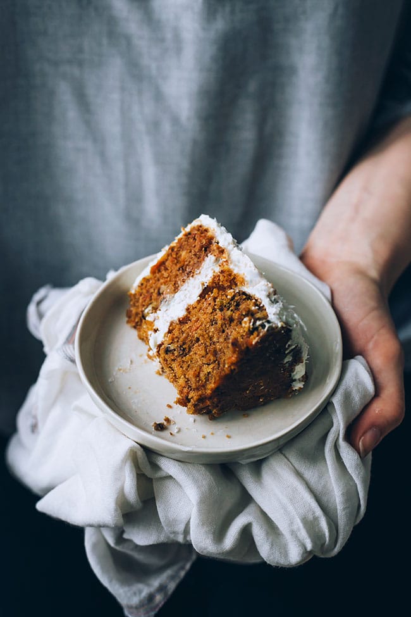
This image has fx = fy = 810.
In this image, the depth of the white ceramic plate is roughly 55 cm.
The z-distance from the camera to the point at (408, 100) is 71 cm.
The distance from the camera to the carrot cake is 53 cm.
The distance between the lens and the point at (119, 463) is 52 cm.
